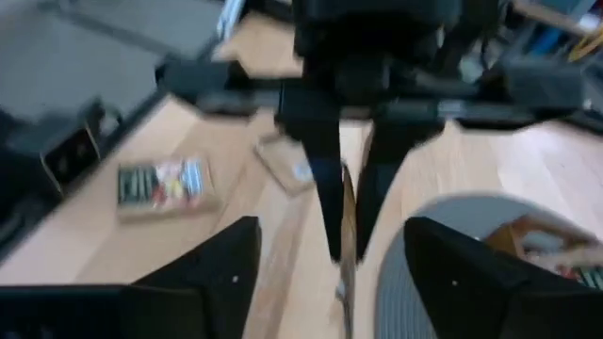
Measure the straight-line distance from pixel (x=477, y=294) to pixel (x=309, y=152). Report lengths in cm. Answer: 9.0 cm.
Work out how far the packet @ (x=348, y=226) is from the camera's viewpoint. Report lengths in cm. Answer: 14.4 cm.
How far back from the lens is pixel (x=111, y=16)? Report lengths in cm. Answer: 190.5 cm.
